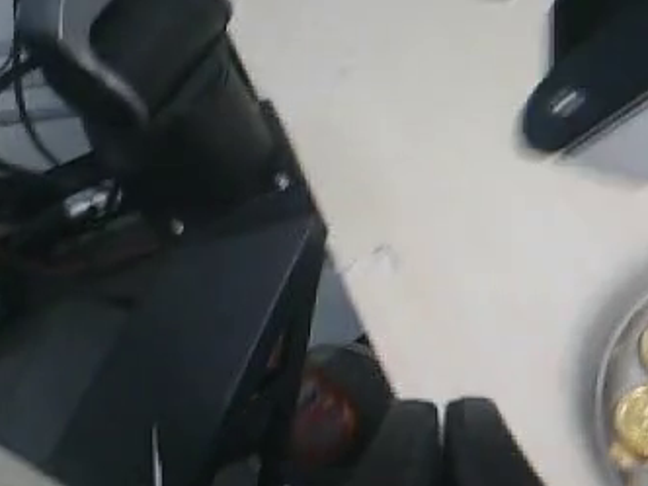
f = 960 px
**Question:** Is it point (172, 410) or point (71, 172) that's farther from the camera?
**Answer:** I think point (71, 172).

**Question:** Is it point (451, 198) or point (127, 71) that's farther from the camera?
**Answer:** I think point (451, 198).

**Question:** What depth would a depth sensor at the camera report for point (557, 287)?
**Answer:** It's about 22.0 in away.

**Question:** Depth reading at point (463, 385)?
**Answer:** I'd estimate 21.3 in.

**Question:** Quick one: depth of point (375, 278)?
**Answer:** Around 23.6 in.

